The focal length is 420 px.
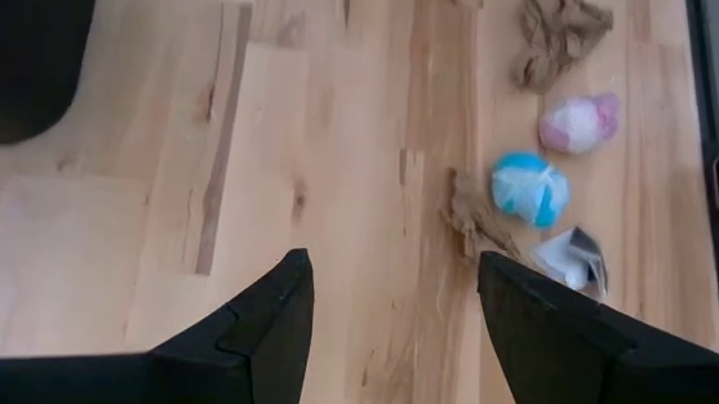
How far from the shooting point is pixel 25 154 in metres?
0.267

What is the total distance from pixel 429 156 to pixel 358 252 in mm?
86

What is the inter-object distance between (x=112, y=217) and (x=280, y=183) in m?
0.107

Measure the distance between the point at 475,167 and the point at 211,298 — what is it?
202mm

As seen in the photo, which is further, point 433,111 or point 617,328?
point 433,111

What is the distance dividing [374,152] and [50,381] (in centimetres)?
26.9

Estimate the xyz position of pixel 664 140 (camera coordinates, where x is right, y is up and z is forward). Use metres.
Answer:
(0.245, 0.050, 0.329)

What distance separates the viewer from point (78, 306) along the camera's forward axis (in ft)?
0.828

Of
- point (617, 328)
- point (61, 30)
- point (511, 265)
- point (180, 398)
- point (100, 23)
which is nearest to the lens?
point (180, 398)

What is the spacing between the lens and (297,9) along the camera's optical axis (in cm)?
31.2

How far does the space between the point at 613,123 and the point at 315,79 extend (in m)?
0.214

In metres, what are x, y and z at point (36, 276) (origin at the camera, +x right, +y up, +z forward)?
(-0.195, -0.045, 0.253)

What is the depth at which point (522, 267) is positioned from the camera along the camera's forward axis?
0.093 metres

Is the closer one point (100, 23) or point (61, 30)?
point (61, 30)

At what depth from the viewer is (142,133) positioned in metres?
0.279

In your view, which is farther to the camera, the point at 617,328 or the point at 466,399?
the point at 466,399

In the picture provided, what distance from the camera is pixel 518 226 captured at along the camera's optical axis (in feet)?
0.980

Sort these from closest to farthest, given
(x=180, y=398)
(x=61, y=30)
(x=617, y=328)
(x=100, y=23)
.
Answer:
1. (x=180, y=398)
2. (x=617, y=328)
3. (x=61, y=30)
4. (x=100, y=23)

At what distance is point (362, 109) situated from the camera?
0.992 feet

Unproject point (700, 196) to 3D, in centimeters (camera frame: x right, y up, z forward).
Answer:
(26.8, 0.4, 32.3)

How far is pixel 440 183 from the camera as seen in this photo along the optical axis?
0.978ft

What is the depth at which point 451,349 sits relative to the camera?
27.5 centimetres

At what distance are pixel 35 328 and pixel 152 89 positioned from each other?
165mm
